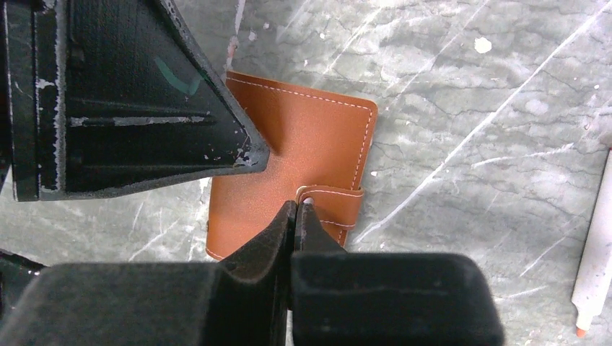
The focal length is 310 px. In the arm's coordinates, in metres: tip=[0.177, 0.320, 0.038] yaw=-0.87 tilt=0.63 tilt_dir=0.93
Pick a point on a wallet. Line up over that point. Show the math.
Wallet: pixel (313, 122)
Where the gripper would land: (310, 190)
Gap right in the image ≈ 0.005 m
Gap up in the image ≈ 0.040 m
Image right, in the arm's axes = (cos(yaw), sin(yaw)) = (cos(-0.87), sin(-0.87)) = (0.645, -0.764)
Image up, in the arm's axes = (-sin(yaw), cos(yaw)) = (0.764, 0.645)
Move = gap right * image right + gap up * image up = 0.005 * (0.645, -0.764) + 0.040 * (0.764, 0.645) = (0.034, 0.022) m
Target = tip + move = (0.177, 0.320) + (0.034, 0.022) = (0.211, 0.342) m
Length of the move = sqrt(0.034^2 + 0.022^2) = 0.040 m
Lined up before moving (within 0.02 m)? 0.040 >= 0.02, so no
